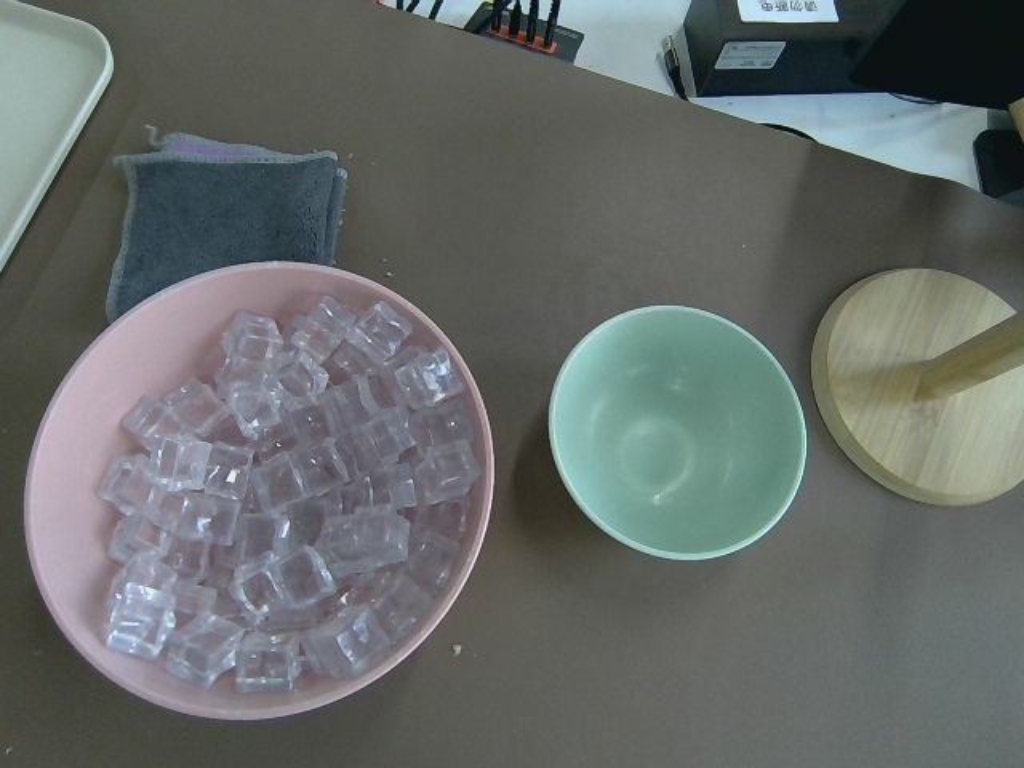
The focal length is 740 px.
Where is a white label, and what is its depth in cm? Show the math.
Location: (744, 55)
Endpoints: (720, 56), (780, 56)
Apparent span = 780 − 720 = 60 px
True span ≈ 4.9 cm
Depth = focal length × true span / apparent span = 740 × 4.9 / 60 = 60.4 cm
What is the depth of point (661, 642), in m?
0.403
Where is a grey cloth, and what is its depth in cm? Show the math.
Location: (212, 204)
Endpoints: (124, 226), (335, 240)
Apparent span = √((335 − 124)² + (240 − 226)²) = 211 px
True span ≈ 12.6 cm
Depth = focal length × true span / apparent span = 740 × 12.6 / 211 = 44.2 cm
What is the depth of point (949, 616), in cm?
41.8
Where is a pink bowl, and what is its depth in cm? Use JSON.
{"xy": [162, 343], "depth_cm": 35.9}
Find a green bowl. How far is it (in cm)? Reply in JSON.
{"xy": [677, 416], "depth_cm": 42.6}
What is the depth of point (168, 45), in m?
0.493
